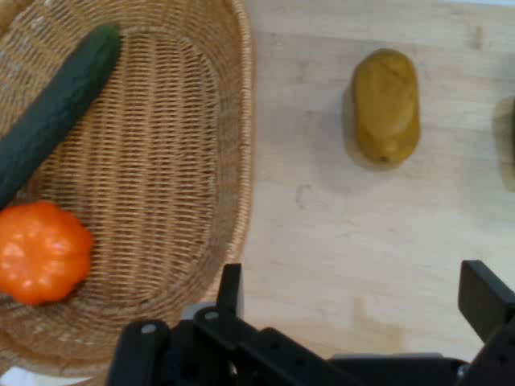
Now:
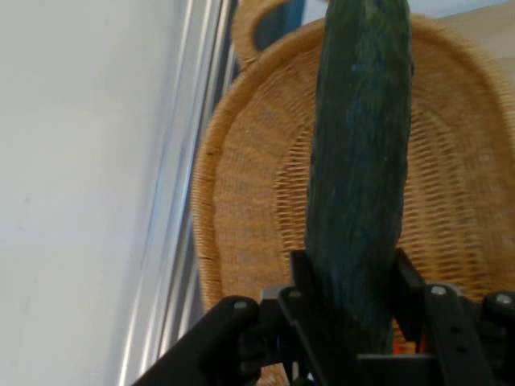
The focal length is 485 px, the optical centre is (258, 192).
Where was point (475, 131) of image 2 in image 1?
[232, 75]
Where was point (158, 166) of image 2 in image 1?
out of view
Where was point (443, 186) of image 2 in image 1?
[200, 119]
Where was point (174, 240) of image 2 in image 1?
out of view
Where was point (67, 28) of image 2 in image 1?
out of view
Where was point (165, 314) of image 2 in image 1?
out of view
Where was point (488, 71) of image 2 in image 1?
[247, 16]
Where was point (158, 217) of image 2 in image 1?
out of view
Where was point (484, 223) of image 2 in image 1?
[220, 154]
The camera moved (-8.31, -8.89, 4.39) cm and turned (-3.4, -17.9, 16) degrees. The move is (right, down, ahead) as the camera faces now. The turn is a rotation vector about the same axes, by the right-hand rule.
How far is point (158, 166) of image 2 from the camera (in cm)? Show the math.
In image 1: out of view, so can't triangulate
Depth by eye ≈ 60.0 cm
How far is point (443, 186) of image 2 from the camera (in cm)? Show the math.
In image 1: (200, 119)
Lens distortion: small
Without the rotation = (200, 119) rotated by (3.4, 17.9, -16) degrees = (329, 87)
Disparity in x = 329 − 443 = -114 px
Pixels from centre = 329 − 258 = 71 px
Depth = (focal length × move right − pixels from centre × move ahead) ÷ disparity = (485 × (-8.31) − 71 × 4.39) ÷ (-114) = (-4030.35 − 311.69) ÷ (-114) = -4342.04 ÷ (-114) = 38.1 cm
